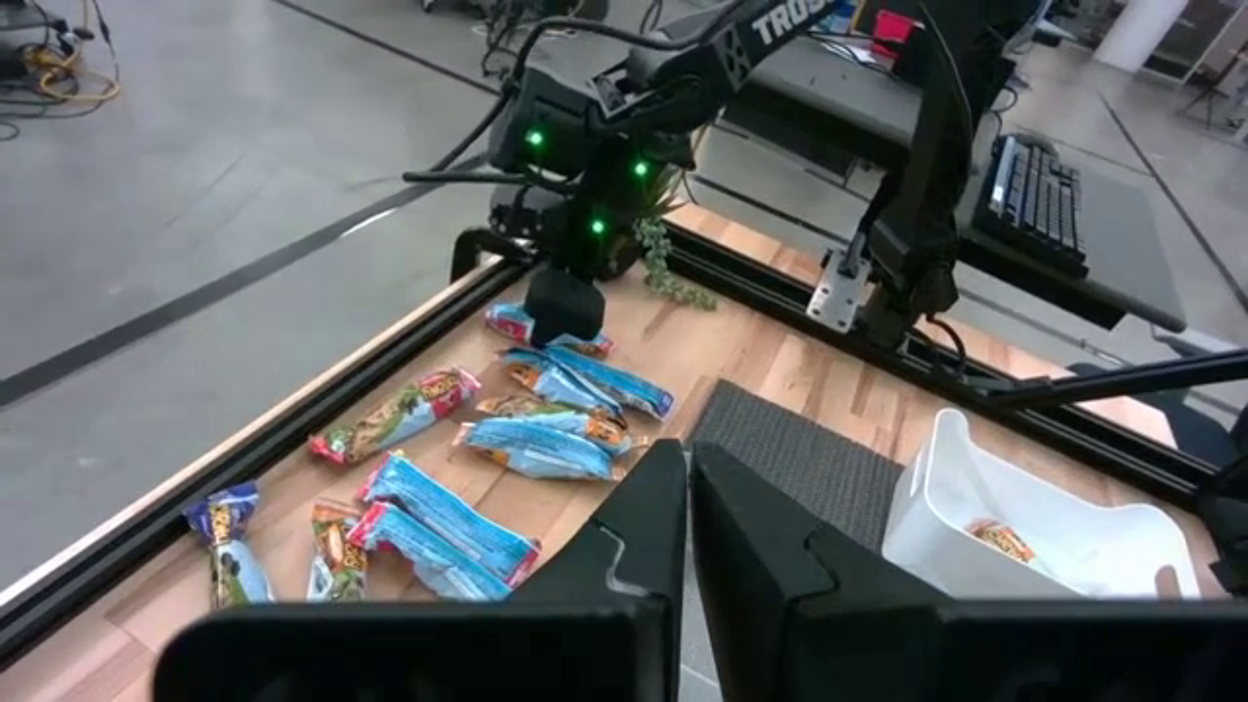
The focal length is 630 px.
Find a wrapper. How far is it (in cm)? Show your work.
Location: (431, 398)
Endpoints: (326, 456), (471, 376)
Size in pixels = √((471 - 326)² + (456 - 376)²) = 166 px
Real size ≈ 12.3 cm
Depth = focal length · real size / size in pixels = 630 · 12.3 / 166 = 46.7 cm
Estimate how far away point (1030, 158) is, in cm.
106.5
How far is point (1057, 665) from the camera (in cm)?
3.5
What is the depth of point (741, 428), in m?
0.571
